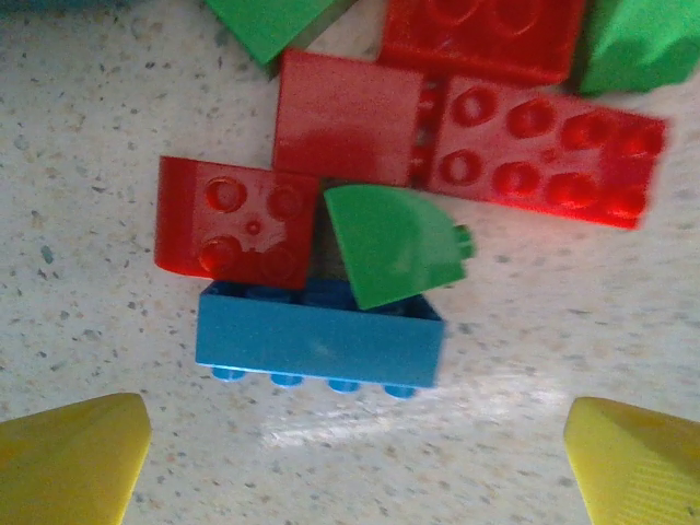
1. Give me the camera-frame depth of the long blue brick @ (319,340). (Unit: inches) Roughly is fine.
4 in
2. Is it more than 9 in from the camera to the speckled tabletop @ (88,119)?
no
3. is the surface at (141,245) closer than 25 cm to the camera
yes
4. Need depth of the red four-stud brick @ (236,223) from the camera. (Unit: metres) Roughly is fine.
0.11 m
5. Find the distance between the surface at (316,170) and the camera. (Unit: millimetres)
117 mm
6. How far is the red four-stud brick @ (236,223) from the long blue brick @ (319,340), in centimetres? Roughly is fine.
4 cm
